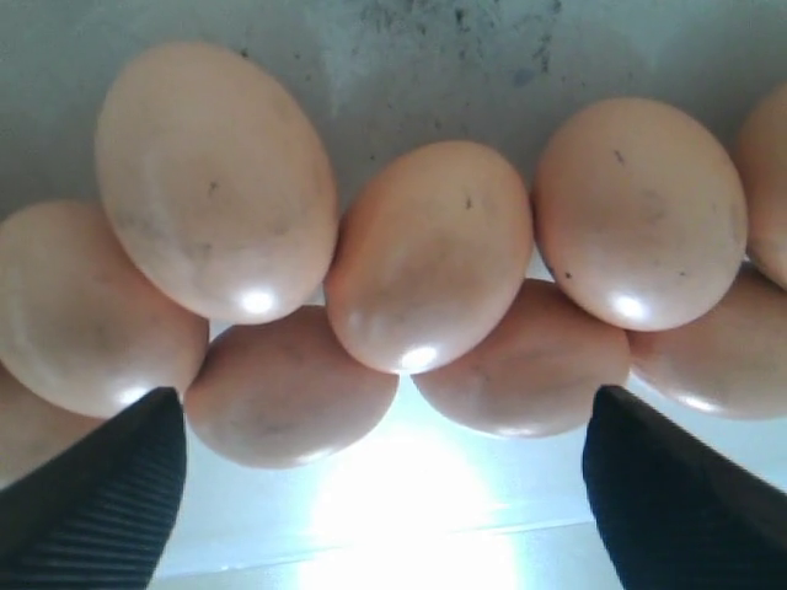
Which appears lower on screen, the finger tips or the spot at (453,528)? the spot at (453,528)
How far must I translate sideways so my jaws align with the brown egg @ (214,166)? left: 0.029 m
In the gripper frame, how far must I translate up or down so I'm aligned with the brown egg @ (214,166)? up: 0.053 m
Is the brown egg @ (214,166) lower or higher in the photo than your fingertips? higher
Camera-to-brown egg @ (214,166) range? approx. 0.101 m
